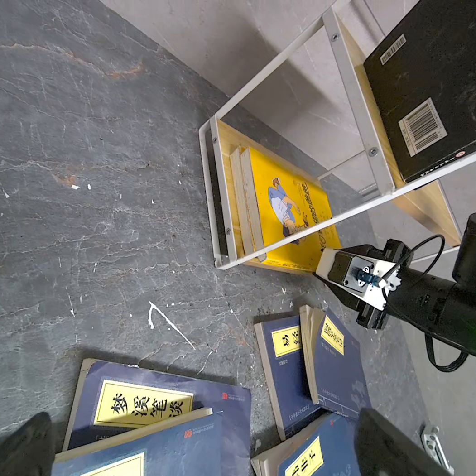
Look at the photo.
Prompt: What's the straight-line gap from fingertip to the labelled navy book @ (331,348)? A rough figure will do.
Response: 42 centimeters.

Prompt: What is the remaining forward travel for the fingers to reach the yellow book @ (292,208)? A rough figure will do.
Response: 35 centimeters.

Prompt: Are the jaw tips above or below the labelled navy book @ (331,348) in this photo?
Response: Below.

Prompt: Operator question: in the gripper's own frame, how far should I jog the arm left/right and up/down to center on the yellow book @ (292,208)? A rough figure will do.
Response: Right: 13 centimeters / down: 5 centimeters.

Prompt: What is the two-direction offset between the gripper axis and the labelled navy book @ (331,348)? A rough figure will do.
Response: Right: 19 centimeters / down: 23 centimeters.

